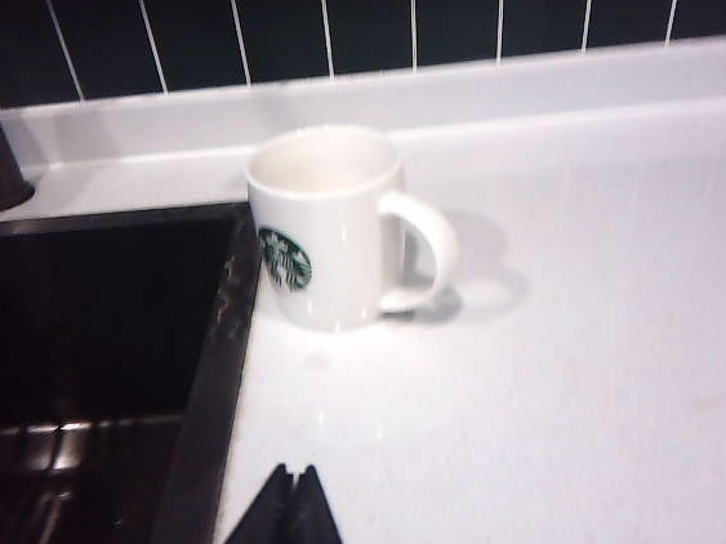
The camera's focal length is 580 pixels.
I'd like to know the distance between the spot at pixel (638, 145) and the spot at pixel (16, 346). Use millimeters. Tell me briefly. Roughly 557 millimetres in a straight line.
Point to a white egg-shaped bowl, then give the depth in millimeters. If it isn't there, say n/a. n/a
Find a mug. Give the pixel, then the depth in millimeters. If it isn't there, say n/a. (328, 226), 289 millimetres
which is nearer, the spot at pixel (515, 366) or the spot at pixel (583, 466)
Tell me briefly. The spot at pixel (583, 466) is closer.
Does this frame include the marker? No.
